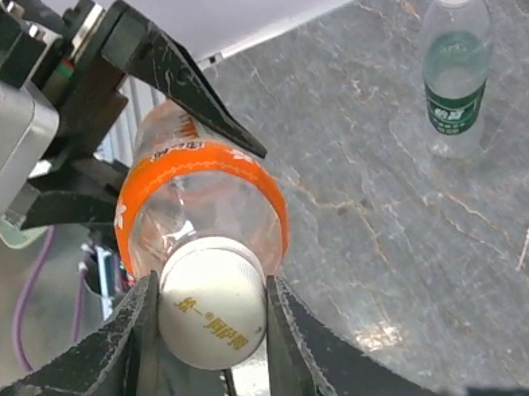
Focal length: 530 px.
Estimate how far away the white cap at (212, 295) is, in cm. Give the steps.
Physical size ≈ 3.5 cm
Edges: (212, 237), (212, 369)
Apparent size = 369 − 237 = 132 px
Depth = focal length × physical size ÷ apparent size = 530 × 3.5 ÷ 132 = 14.1 cm
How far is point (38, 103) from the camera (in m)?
0.16
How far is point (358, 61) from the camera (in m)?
0.64
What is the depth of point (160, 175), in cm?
17.9
